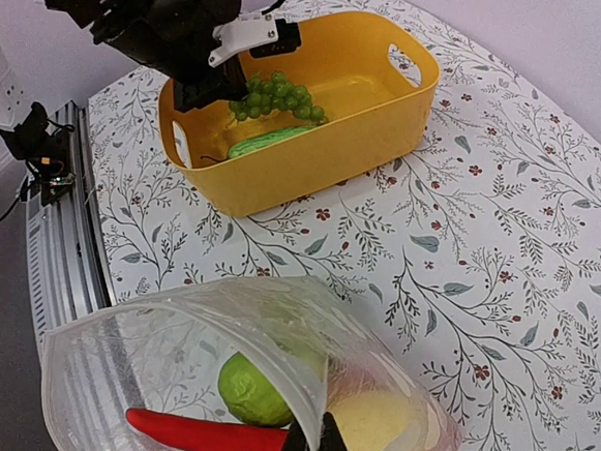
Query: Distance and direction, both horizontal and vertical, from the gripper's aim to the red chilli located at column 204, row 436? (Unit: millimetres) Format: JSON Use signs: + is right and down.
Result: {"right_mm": -46, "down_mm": 42}
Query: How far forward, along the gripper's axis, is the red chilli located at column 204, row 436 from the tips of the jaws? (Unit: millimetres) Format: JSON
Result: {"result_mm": 22}
